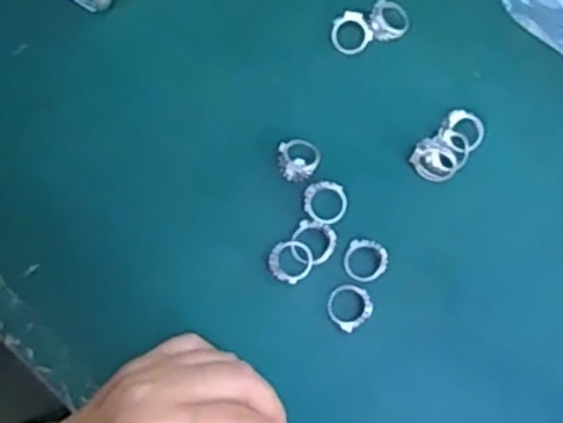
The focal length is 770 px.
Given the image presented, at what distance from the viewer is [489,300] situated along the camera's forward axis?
15.40 inches

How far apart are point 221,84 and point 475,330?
185 mm

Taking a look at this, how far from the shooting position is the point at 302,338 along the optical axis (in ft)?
1.284

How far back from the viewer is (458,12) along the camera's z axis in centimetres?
42.1

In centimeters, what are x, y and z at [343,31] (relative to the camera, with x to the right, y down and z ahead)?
(3.3, -9.7, 41.5)

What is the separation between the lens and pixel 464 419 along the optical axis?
382mm

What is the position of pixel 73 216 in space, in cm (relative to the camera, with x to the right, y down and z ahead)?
(-10.8, 0.2, 40.5)

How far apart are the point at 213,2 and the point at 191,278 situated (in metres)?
0.152

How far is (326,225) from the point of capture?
39.7cm

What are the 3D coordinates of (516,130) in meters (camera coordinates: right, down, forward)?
(0.126, -0.043, 0.406)

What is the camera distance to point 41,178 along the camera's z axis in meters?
0.409

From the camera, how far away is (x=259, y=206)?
40.0 cm

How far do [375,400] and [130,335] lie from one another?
12.8cm

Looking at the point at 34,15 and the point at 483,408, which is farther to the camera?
the point at 34,15

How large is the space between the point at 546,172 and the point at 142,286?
0.720 feet

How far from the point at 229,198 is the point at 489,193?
0.136 meters

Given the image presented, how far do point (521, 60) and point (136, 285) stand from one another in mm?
239

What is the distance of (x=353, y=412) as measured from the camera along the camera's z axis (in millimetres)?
386

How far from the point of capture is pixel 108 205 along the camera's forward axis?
0.405 meters
